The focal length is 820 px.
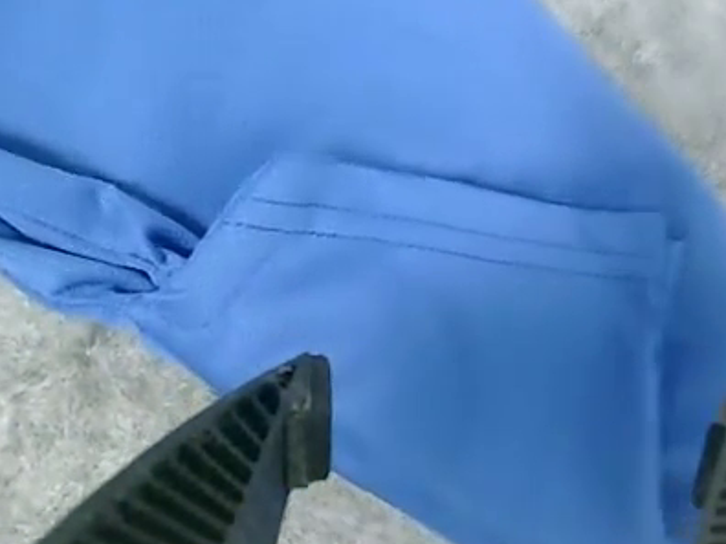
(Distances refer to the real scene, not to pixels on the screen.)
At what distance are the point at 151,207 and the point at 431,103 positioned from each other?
0.242 feet

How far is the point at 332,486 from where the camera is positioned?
0.208 metres

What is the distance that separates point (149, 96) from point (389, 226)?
0.064 meters

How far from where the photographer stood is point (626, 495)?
206 millimetres

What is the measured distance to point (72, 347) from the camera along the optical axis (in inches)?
7.63

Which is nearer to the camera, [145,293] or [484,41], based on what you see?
[145,293]

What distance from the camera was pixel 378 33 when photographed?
20.3cm

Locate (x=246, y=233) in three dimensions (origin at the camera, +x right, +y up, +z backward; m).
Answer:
(-0.026, 0.009, -0.184)

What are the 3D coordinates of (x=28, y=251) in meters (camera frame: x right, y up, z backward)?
(-0.071, 0.004, -0.177)

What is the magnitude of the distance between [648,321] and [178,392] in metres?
0.117

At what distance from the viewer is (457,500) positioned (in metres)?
0.202

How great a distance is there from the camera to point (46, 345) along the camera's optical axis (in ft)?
0.633

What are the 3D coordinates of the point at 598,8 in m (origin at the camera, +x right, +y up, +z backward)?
(0.062, 0.069, -0.214)

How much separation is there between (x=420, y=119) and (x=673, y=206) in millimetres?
73

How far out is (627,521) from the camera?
0.207 metres

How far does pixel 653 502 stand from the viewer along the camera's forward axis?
206mm

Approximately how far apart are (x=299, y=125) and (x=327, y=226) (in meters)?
0.028

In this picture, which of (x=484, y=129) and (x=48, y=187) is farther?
(x=484, y=129)

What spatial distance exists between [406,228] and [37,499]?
106mm

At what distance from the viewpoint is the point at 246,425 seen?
0.371 feet
